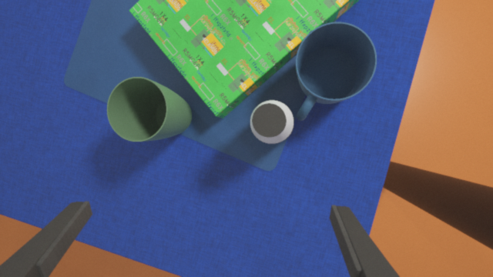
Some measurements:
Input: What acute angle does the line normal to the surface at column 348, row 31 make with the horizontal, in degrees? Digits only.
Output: 2
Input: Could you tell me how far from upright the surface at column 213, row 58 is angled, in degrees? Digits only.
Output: 90
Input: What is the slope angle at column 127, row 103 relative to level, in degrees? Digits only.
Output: 87
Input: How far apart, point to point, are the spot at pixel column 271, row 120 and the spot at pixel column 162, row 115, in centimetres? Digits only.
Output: 18.3
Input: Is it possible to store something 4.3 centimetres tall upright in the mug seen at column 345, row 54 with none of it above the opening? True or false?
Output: True
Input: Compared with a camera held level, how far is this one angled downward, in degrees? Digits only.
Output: 81
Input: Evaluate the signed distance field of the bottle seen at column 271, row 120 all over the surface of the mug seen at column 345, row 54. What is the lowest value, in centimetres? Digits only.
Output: 0.4
